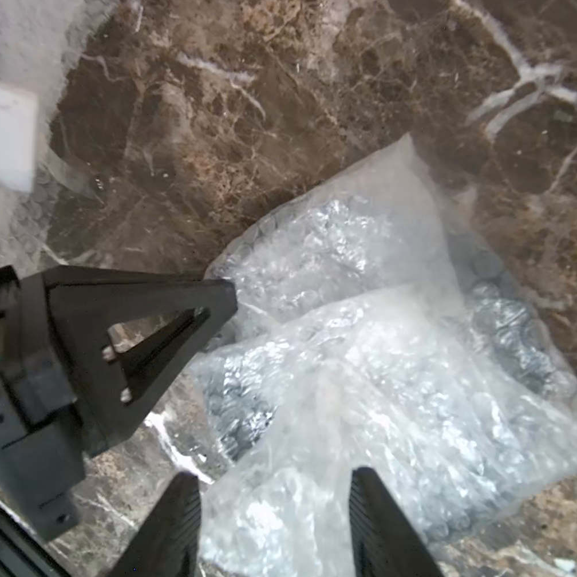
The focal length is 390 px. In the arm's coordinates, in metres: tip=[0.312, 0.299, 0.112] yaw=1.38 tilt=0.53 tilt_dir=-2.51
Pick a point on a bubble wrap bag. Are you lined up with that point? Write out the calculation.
Bubble wrap bag: at (384, 358)
Going straight down, the gripper lands at: (346, 377)
Offset right in the image ≈ 0.016 m
Offset up in the image ≈ 0.009 m
Image right, in the arm's axes = (cos(yaw), sin(yaw)) = (cos(1.38), sin(1.38)) = (0.190, 0.982)
Image up, in the arm's axes = (-sin(yaw), cos(yaw)) = (-0.982, 0.190)
Move = offset right × image right + offset up × image up = 0.016 × (0.190, 0.982) + 0.009 × (-0.982, 0.190) = (-0.006, 0.017) m
Goal = tip + move = (0.312, 0.299) + (-0.006, 0.017) = (0.306, 0.316) m
Length of the move = √((-0.006)² + 0.017²) = 0.018 m
Lined up (within 0.02 m)? 0.018 < 0.02, so yes
